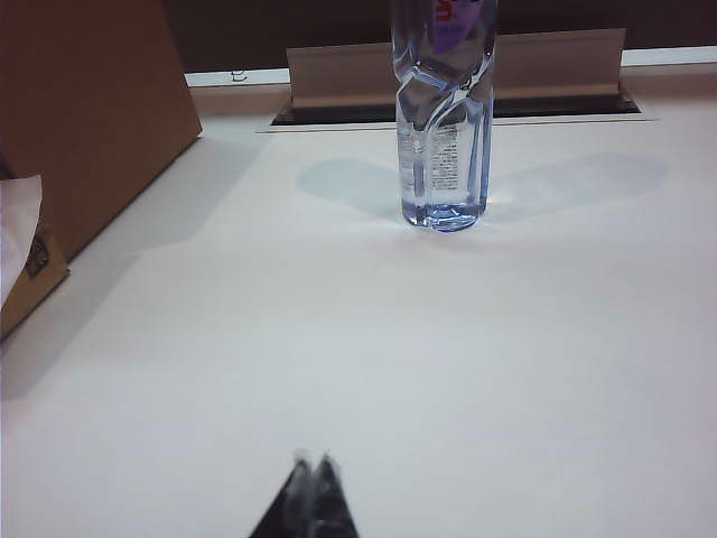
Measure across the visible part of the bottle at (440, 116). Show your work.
True size ≈ 6.1 cm
Edges: (396, 116), (492, 116)
Size in pixels = 492 − 396 = 96 px
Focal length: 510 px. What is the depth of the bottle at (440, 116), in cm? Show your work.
Depth = focal length × true size ÷ size in pixels = 510 × 6.1 ÷ 96 = 32.4 cm
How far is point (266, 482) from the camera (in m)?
0.220
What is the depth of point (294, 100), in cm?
60.4
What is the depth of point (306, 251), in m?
0.355
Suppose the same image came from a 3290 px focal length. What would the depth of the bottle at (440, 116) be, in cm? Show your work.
Depth = focal length × true size ÷ size in pixels = 3290 × 6.1 ÷ 96 = 209.1 cm
